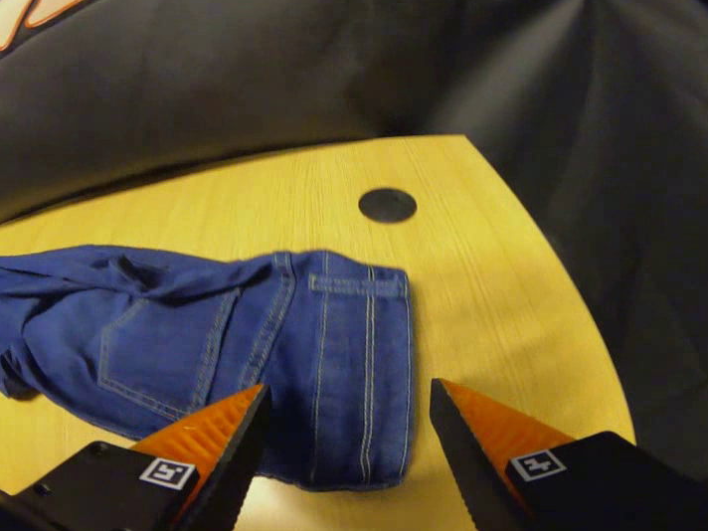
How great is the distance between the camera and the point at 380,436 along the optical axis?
0.163 meters

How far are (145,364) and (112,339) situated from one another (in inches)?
1.75

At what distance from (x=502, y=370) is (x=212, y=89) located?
38.7 cm

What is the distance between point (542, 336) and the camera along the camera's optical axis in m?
0.208

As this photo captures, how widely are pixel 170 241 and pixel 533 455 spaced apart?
33.5 centimetres

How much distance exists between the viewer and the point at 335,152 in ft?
1.209

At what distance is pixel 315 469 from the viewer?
146 millimetres

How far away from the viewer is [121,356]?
188 millimetres

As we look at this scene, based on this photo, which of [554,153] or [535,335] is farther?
[554,153]

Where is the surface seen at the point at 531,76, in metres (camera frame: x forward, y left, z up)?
(0.282, -0.223, 0.266)

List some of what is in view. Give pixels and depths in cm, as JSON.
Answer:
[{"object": "jeans", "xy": [339, 359], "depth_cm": 19.3}]

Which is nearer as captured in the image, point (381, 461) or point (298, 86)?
point (381, 461)

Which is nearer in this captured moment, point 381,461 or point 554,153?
point 381,461

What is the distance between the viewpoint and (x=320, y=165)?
1.155 ft

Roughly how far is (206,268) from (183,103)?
0.682ft

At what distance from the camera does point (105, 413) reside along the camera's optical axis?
0.156 m

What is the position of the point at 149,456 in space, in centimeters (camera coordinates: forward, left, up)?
(6.8, 6.5, -7.1)

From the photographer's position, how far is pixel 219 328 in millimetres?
209
